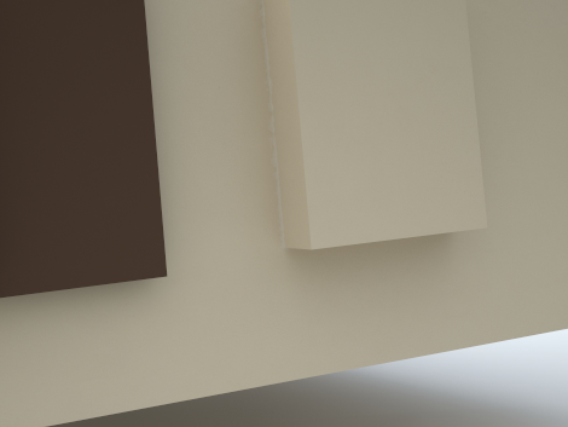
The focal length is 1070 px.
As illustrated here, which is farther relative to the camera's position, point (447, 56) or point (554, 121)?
point (554, 121)

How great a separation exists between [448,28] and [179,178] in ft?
5.30

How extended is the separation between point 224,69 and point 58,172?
1.02 metres

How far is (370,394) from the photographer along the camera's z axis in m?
8.31

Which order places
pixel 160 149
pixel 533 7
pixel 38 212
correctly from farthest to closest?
pixel 533 7 → pixel 160 149 → pixel 38 212

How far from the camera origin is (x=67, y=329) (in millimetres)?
4806

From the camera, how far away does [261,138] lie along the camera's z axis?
208 inches

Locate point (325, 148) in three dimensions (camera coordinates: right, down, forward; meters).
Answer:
(0.20, -0.31, 5.13)

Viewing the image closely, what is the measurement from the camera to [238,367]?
205 inches

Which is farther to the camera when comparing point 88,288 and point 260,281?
point 260,281

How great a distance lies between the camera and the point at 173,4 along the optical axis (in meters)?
5.06

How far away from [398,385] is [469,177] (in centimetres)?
342

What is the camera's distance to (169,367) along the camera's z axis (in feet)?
16.5

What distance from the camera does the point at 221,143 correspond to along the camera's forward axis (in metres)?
5.18

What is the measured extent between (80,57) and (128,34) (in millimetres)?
257

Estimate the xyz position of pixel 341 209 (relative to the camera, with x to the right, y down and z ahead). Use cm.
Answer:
(28, -2, 517)

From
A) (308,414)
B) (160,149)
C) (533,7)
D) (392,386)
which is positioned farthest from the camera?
(392,386)

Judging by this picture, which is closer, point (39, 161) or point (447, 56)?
point (39, 161)

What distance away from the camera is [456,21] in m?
5.51

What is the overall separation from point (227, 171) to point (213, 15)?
764mm

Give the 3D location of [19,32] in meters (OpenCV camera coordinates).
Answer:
(-1.15, -0.79, 4.58)

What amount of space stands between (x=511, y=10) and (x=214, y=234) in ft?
7.35

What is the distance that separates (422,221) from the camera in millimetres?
5394
